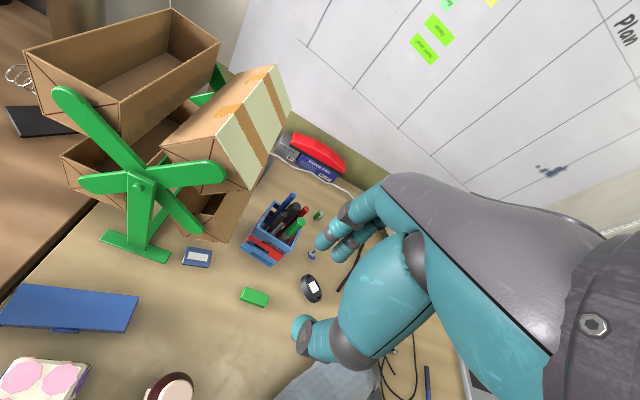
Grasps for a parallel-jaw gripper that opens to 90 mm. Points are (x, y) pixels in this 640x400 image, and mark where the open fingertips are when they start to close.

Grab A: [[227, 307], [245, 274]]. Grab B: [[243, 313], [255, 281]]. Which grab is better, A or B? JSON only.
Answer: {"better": "B", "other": "slips"}

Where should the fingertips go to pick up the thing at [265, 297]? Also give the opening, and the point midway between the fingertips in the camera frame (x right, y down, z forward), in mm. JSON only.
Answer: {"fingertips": [[249, 311], [257, 286]], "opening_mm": 43, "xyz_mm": [-114, 169, 406]}

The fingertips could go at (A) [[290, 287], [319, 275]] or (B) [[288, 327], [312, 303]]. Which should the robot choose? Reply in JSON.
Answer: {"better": "A", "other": "finger_hits_object"}

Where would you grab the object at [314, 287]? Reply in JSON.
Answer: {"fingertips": [[297, 298], [320, 281]]}

